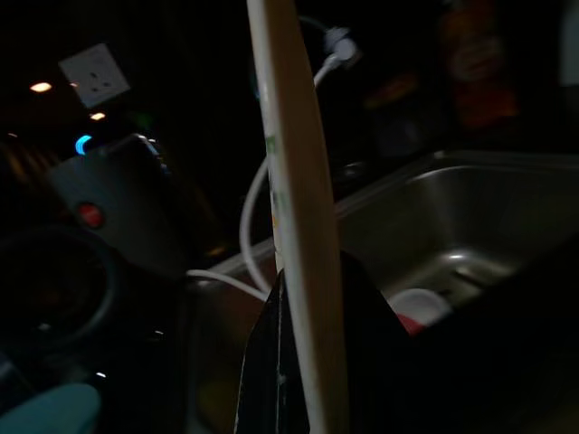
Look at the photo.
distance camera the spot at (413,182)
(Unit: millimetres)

627

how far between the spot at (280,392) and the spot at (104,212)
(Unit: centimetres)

55.6

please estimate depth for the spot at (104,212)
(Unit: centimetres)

54.3

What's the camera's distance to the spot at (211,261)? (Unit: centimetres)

63.0

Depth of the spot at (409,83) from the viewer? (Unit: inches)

25.3

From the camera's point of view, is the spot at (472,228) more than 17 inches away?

Yes.

